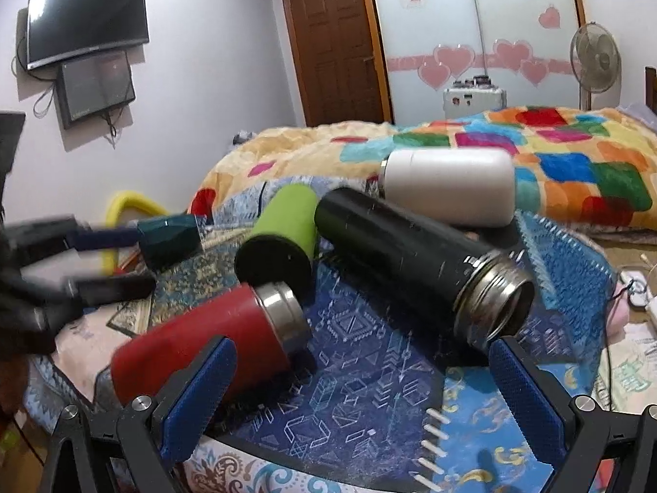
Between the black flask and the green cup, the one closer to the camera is the black flask.
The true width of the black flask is 56 mm.
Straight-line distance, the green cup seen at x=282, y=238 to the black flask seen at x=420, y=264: 106 mm.
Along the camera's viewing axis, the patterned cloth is 157 mm out.
